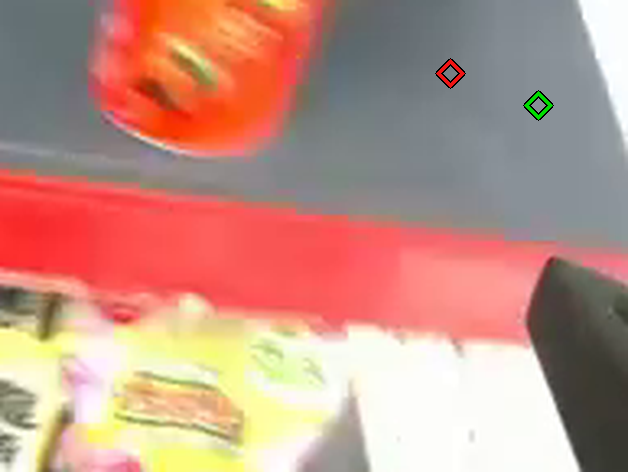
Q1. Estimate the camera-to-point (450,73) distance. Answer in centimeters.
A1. 43.6cm.

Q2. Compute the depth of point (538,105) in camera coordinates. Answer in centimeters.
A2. 43.6cm.

